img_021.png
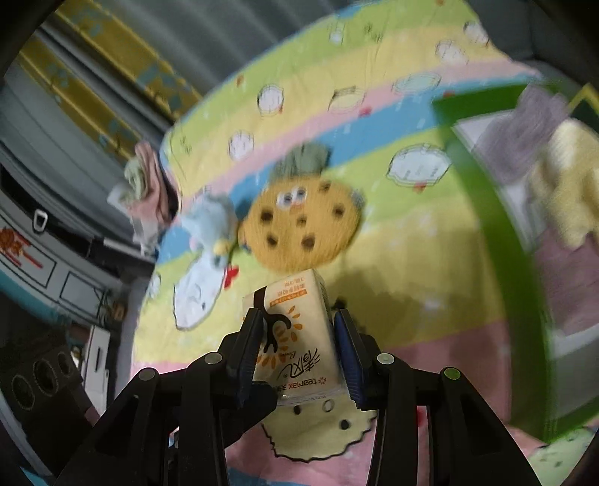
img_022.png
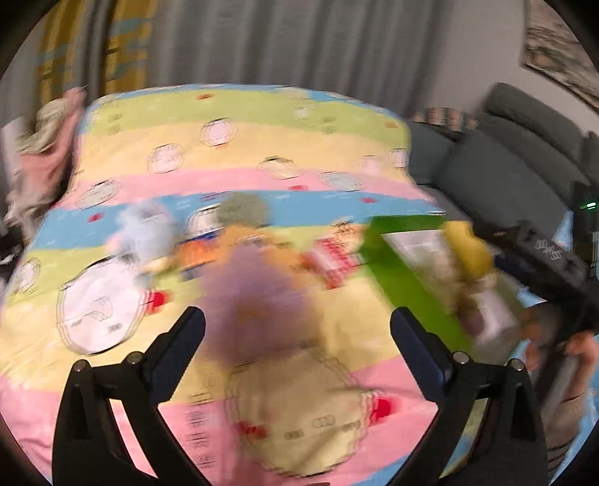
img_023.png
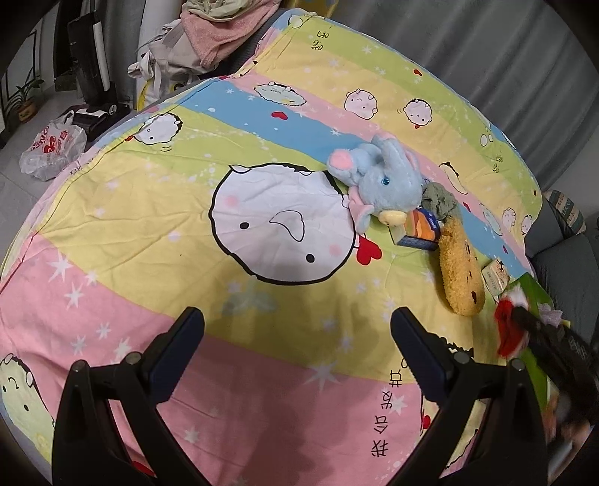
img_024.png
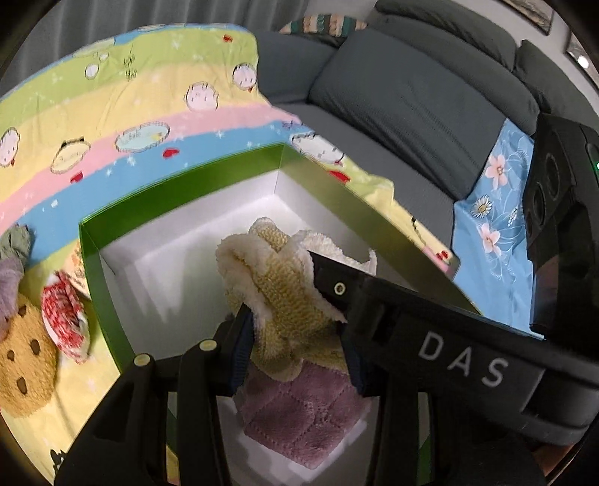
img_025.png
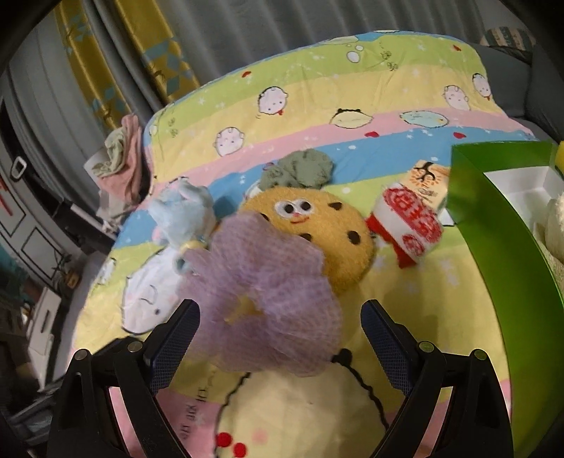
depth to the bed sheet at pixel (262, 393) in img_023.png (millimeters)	126
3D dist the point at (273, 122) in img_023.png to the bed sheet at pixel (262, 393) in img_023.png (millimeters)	321
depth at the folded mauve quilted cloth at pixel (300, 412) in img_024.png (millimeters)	119
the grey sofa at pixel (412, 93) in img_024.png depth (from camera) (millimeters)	457
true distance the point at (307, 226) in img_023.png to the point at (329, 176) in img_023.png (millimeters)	85
